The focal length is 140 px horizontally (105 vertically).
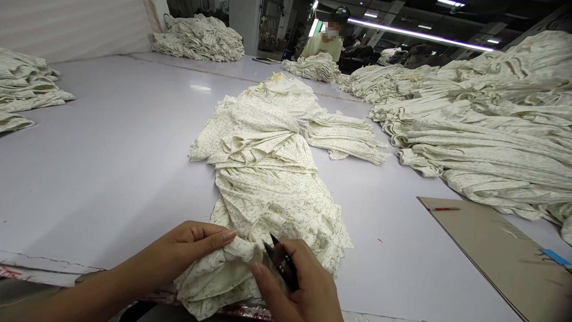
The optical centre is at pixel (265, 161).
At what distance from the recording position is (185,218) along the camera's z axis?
0.254 metres

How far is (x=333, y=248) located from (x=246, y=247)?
0.121 m

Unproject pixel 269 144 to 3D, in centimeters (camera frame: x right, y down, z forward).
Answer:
(1.0, -5.1, 32.3)

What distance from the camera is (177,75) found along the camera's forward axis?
1.310 m

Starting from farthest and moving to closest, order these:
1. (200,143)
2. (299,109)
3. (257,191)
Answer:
(299,109) → (200,143) → (257,191)

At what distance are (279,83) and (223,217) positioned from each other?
19.07 inches

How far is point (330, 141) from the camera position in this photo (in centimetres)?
46.4

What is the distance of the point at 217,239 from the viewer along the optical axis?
0.510ft

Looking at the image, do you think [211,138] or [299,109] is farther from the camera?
[299,109]

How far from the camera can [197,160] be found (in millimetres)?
355

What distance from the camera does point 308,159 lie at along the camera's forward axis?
0.357 meters

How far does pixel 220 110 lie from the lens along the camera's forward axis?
1.099ft

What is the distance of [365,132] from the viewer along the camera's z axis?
0.537 meters

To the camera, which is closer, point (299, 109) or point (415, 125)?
point (299, 109)

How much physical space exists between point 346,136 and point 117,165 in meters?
0.661

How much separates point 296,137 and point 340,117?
0.266 meters

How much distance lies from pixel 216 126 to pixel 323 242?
0.357 meters

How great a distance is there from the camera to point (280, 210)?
21.3cm

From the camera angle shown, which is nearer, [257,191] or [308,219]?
[308,219]

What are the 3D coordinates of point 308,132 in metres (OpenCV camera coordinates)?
(0.145, -0.124, 0.465)

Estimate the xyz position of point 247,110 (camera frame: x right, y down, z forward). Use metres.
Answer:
(-0.040, -0.157, 0.326)

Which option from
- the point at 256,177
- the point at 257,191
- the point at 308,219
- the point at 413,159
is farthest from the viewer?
the point at 413,159

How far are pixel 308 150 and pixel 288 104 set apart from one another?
0.194m
